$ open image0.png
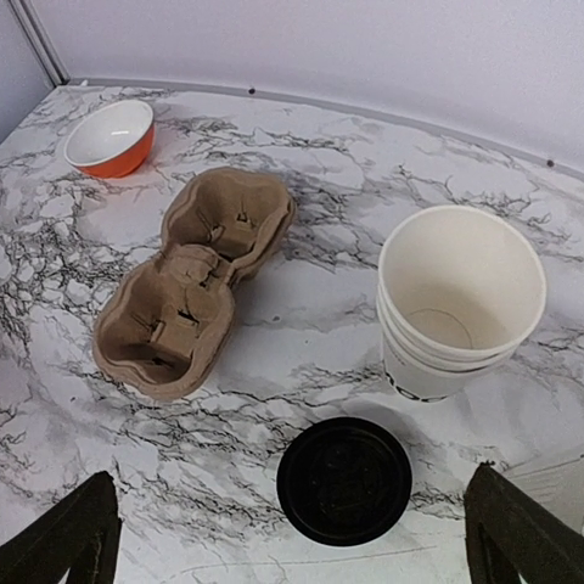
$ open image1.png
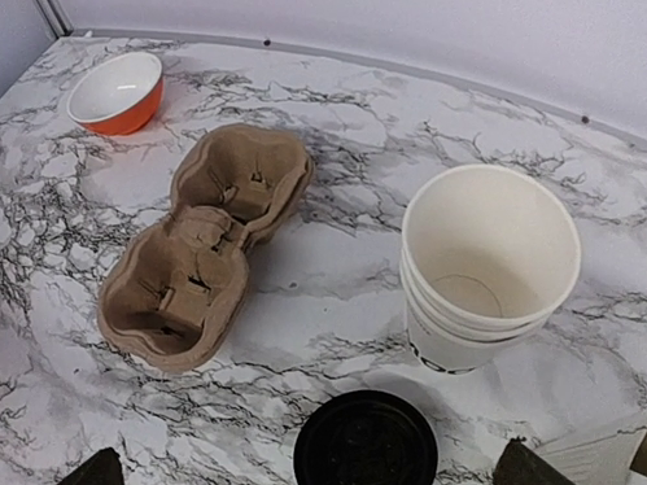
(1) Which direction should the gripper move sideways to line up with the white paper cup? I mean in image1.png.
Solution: right
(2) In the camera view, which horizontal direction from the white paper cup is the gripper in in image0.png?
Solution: left
